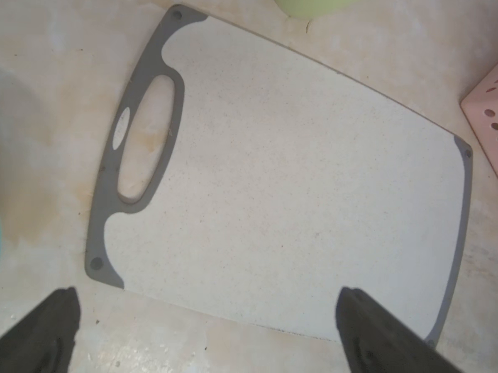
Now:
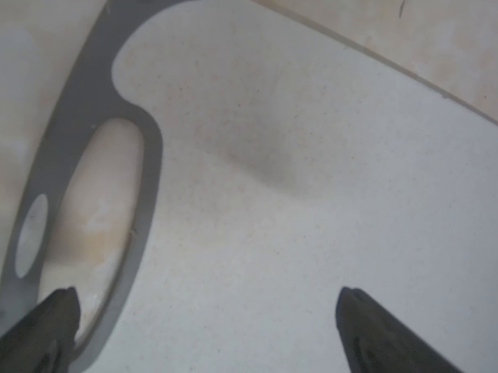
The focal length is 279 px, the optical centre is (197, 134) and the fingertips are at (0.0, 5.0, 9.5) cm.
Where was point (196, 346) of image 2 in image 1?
[203, 207]
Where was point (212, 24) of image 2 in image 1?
[208, 32]
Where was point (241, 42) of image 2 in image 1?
[222, 41]
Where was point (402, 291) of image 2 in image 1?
[332, 191]
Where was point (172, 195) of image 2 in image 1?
[189, 114]
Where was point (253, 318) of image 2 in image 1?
[236, 194]
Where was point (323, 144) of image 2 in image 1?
[269, 94]
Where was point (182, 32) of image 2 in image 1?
[193, 36]
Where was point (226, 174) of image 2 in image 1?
[217, 106]
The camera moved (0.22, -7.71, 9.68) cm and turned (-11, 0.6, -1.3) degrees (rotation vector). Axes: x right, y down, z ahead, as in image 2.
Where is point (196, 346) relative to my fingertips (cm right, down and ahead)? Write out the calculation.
In image 1: (203, 207)
Lens distortion: small
Corrected for the turn = (203, 207) rotated by (11, -0.6, 1.3) degrees = (199, 152)
Shift in y = 152 - 346 = -194 px
Pixels from centre = 152 - 134 = 18 px
Depth = (focal length * move down - pixels from centre * move ahead) / shift = (279 * (-7.71) - 18 * 9.68) / (-194) = (-2151.09 - 174.24) / (-194) = -2325.33 / (-194) = 12.0 cm
Right of the camera ~ -0.1 cm
Down from the camera ~ 8.5 cm
From the fingertips = (right, down, depth) - fingertips = (-0.1, 8.5, 12.0) - (0.0, 5.0, 9.5) = (-0.1, 3.5, 2.5) cm
Between the fingers? no
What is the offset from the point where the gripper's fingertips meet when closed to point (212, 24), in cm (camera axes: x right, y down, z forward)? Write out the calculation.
In image 1: (208, 32)
Lens distortion: small, but non-square pixels can throw off triangulation
Depth by eye ~ 10.6 cm
Right of the camera ~ 0.6 cm
Down from the camera ~ -3.9 cm
From the fingertips = (right, down, depth) - fingertips = (0.6, -3.9, 10.6) - (0.0, 5.0, 9.5) = (0.6, -8.9, 1.1) cm
Between the fingers? no
